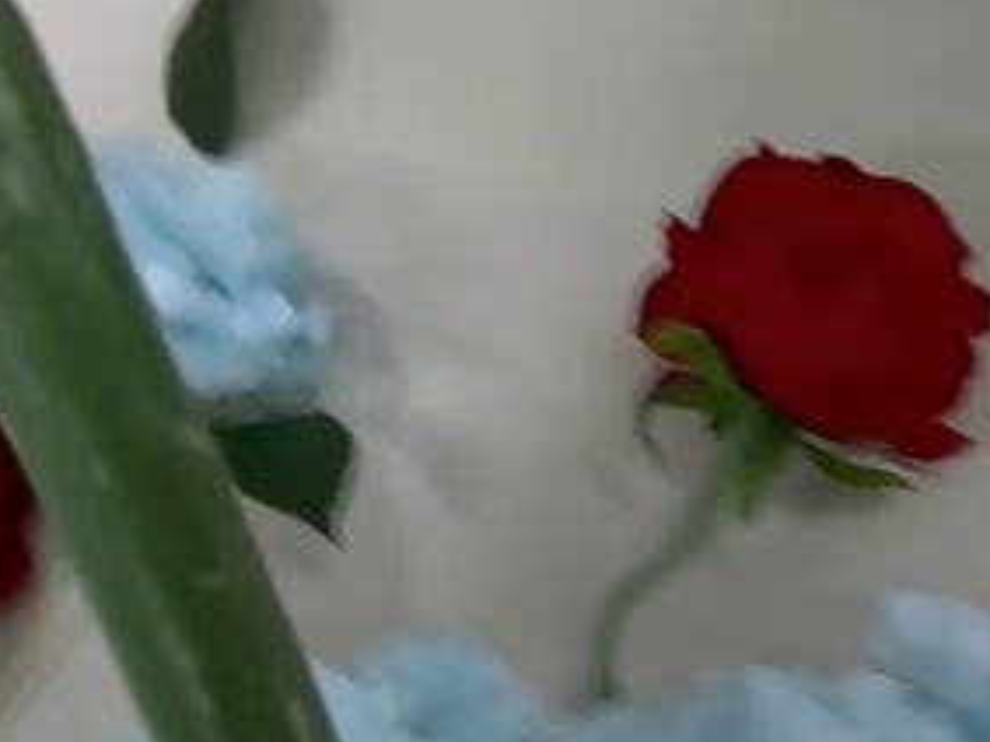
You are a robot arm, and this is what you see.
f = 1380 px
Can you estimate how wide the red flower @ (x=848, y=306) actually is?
79 millimeters.

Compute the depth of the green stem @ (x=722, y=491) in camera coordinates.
380 millimeters.

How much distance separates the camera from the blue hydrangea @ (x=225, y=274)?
418 millimeters.

